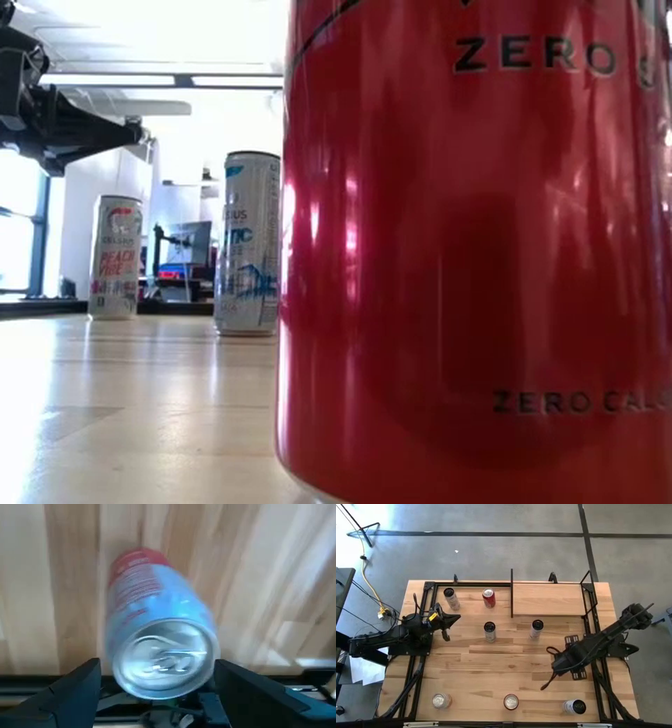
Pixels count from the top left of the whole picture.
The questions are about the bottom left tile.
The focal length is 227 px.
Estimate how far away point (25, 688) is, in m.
0.255
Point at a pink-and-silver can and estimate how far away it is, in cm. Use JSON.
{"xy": [158, 625], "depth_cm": 11.2}
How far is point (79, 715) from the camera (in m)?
0.077
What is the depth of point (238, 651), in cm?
28.7
